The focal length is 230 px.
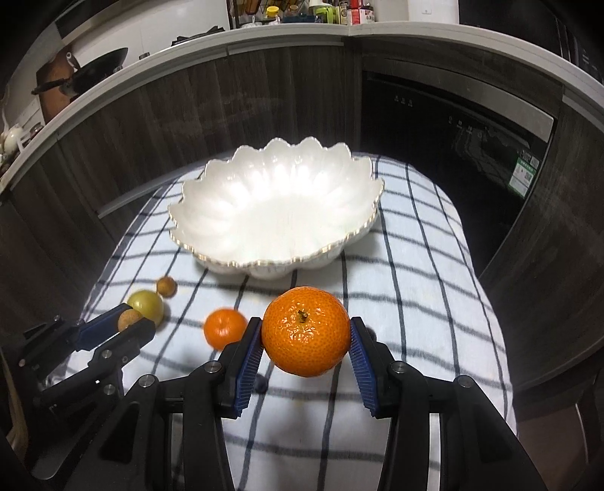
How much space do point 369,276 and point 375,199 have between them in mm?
91

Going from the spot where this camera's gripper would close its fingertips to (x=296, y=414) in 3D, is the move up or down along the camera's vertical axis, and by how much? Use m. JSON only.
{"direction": "down", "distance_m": 0.096}

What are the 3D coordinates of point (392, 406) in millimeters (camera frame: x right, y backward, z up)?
(29, -63, -49)

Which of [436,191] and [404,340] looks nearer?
[404,340]

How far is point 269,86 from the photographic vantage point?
0.54 meters

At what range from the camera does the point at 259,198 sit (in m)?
0.37

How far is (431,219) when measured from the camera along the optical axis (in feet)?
1.01

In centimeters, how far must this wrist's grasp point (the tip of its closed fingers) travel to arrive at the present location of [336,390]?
9.7

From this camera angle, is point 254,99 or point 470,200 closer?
point 470,200

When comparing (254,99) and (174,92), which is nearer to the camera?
(174,92)

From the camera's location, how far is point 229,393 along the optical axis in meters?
0.07

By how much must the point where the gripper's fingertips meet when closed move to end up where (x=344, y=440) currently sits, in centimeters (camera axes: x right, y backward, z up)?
(3.2, -2.0, -11.3)

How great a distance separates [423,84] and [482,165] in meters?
0.24

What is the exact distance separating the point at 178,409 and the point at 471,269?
1.067 ft

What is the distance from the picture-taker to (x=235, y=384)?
7.2 centimetres

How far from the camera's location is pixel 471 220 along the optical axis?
1.429 feet

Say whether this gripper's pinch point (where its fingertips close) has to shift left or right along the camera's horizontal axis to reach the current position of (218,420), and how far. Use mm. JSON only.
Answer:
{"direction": "left", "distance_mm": 28}

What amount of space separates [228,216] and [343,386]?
28.6 cm

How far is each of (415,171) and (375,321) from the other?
0.33 metres

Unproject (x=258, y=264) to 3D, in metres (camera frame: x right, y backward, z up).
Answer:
(-0.039, -0.194, -0.003)

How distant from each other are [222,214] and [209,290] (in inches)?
5.28

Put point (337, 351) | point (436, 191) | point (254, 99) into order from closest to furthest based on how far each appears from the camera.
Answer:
point (337, 351) < point (436, 191) < point (254, 99)

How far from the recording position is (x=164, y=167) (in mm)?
595

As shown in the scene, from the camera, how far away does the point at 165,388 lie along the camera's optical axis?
0.07 meters

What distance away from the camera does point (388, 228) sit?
0.30 metres

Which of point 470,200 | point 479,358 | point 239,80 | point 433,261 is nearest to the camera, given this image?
point 479,358

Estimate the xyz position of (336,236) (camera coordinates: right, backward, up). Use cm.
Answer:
(4.0, -28.9, 3.0)
